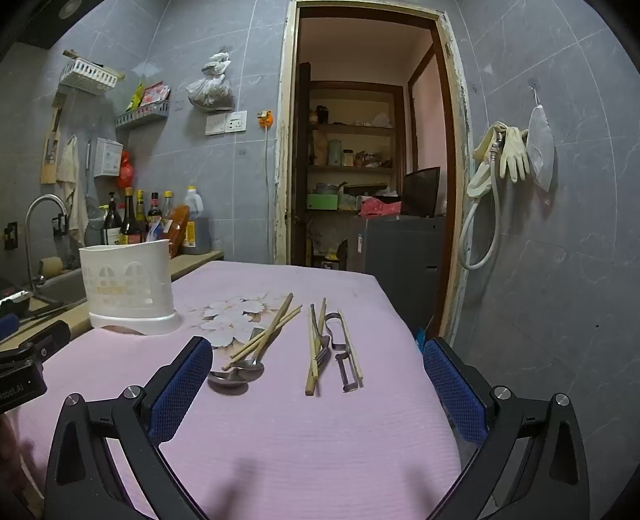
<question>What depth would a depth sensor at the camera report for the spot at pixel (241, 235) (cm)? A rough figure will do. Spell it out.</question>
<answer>ninety centimetres</answer>
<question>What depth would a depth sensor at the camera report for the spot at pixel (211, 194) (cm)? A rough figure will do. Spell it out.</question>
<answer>eighty-eight centimetres</answer>
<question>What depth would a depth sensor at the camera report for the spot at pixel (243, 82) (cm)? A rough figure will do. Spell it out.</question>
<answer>seventy-eight centimetres</answer>
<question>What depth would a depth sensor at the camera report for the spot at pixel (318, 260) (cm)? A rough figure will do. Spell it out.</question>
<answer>two hundred eight centimetres</answer>
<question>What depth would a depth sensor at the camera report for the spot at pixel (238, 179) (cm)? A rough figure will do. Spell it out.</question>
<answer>eighty-six centimetres</answer>
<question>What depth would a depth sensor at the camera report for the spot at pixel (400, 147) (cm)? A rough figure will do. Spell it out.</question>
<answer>one hundred ninety centimetres</answer>
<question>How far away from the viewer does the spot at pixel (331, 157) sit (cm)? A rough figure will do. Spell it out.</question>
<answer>two hundred four centimetres</answer>
